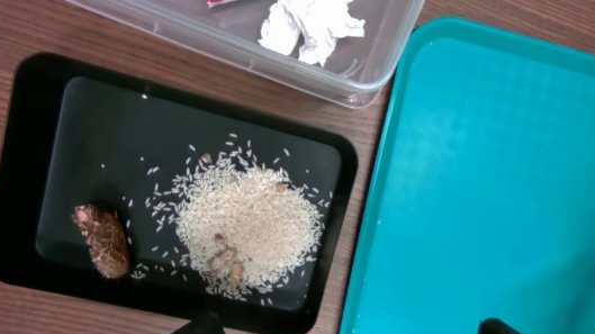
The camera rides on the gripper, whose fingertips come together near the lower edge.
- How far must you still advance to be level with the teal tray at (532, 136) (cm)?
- Approximately 29.0 centimeters
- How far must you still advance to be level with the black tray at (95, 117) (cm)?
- Approximately 24.4 centimeters
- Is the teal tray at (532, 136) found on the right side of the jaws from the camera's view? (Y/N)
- Y
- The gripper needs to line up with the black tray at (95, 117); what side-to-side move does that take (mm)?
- Left 224 millimeters
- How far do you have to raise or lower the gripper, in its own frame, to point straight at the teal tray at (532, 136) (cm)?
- Down 2.9 centimeters
